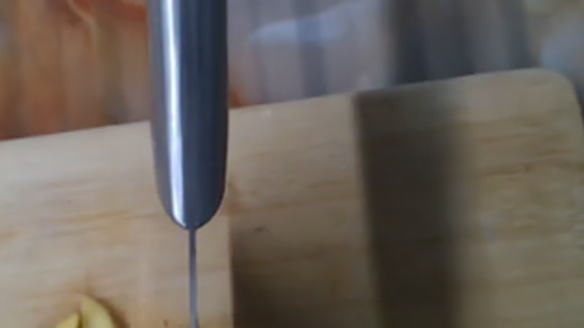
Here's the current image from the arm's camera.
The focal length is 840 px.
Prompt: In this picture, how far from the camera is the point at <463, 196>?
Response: Depth: 31.1cm.

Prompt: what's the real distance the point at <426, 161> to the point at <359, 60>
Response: 5.1cm or so.

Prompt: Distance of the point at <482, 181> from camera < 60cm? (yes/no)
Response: Yes.

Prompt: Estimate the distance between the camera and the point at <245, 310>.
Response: About 29.9cm from the camera.

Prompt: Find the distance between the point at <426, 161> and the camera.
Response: Roughly 31.2cm from the viewpoint.

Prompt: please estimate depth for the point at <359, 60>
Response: 33.5cm from the camera.

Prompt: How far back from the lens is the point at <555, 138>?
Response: It's roughly 31.6cm from the lens.

